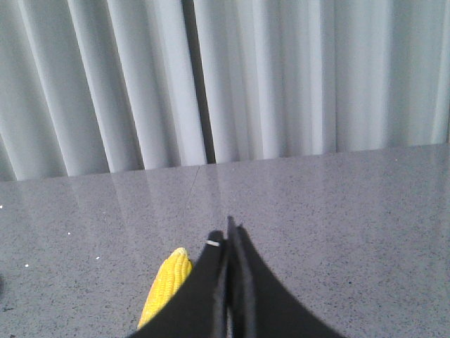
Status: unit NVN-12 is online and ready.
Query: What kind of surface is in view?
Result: A dark grey speckled surface
Query: What's the approach distance from the fingertips to the corn at column 166, row 285?
Result: Around 8.1 inches.
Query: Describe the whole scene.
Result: A yellow object with a bumpy look, like an ear of corn, lies on a dark grey speckled surface. Dark gripper fingers reach in from the bottom of the photo beside it. Pale grey vertical folds, like a curtain, stand behind the surface.
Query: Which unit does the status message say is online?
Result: The unit that is online is NVN-12.
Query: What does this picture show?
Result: It shows a dark gripper next to a yellow, corn-like object on a grey surface, with a pale pleated backdrop behind.
